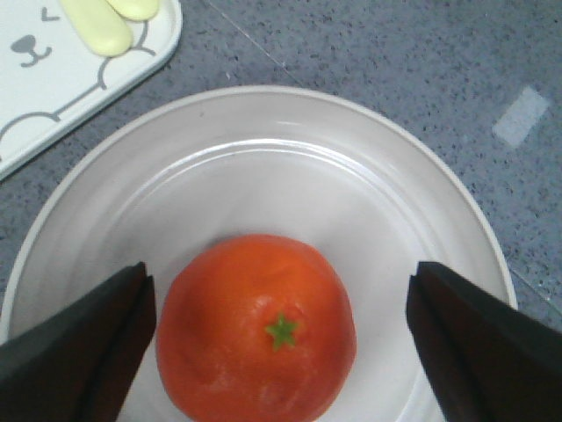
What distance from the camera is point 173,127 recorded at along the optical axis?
0.185 meters

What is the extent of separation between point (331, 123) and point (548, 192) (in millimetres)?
125

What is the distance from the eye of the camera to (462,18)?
0.842 feet

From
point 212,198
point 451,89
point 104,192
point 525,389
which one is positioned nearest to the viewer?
point 525,389

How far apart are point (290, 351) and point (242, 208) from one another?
0.269 feet

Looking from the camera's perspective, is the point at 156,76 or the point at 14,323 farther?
the point at 156,76

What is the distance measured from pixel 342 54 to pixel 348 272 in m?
0.119

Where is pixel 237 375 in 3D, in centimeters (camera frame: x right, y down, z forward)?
(-1.3, 5.5, 13.0)

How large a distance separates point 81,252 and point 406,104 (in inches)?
6.88

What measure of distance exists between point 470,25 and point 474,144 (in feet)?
0.255

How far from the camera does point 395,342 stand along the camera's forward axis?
19.3 centimetres

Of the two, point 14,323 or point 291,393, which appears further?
point 14,323

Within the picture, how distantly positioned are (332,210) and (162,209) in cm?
7.9

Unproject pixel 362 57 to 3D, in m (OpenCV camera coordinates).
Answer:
(0.044, -0.074, 0.238)

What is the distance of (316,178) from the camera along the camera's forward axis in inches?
8.12

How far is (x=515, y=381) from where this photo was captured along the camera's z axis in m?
0.070

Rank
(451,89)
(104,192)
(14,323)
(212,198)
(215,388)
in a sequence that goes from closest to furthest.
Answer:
(215,388), (14,323), (104,192), (212,198), (451,89)

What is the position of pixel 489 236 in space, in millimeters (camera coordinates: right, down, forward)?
(89, 19, 186)

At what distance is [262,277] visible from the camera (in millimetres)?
140

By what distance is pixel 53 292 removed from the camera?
0.551 feet

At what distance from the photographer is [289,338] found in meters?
0.133

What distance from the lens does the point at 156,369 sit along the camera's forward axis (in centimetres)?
17.6
